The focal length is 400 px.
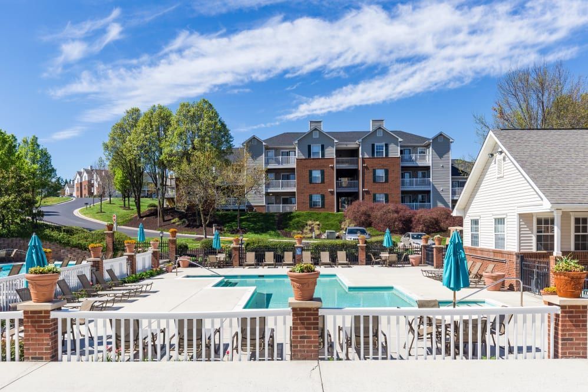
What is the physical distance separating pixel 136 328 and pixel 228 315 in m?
1.77

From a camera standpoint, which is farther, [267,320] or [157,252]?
[157,252]

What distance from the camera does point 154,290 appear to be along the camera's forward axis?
53.6 feet

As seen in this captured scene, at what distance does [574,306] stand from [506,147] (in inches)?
469

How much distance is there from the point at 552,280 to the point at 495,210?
4.81 metres

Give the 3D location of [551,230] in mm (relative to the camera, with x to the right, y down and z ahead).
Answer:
(10519, 1422, 16531)

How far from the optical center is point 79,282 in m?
16.0

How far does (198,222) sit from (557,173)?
37.4m

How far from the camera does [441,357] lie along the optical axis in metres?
6.94

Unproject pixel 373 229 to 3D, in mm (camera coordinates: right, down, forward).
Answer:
(7824, 3258, 39906)

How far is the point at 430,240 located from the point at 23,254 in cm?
3236

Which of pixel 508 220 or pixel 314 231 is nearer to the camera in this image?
pixel 508 220

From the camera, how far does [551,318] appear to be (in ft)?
22.7

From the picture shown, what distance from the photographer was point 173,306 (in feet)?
42.4

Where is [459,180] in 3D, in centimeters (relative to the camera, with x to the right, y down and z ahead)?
(2066, -198, 5034)

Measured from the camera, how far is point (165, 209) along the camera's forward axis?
2044 inches

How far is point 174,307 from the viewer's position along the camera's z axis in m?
12.7

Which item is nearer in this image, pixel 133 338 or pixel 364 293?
pixel 133 338

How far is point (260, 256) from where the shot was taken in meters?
25.9

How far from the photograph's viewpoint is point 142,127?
46.4 m

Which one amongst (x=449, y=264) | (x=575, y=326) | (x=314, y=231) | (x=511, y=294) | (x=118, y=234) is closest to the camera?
(x=575, y=326)

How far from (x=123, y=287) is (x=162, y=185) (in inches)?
1287

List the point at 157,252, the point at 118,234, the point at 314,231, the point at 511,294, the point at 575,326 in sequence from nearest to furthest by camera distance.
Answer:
the point at 575,326, the point at 511,294, the point at 157,252, the point at 118,234, the point at 314,231
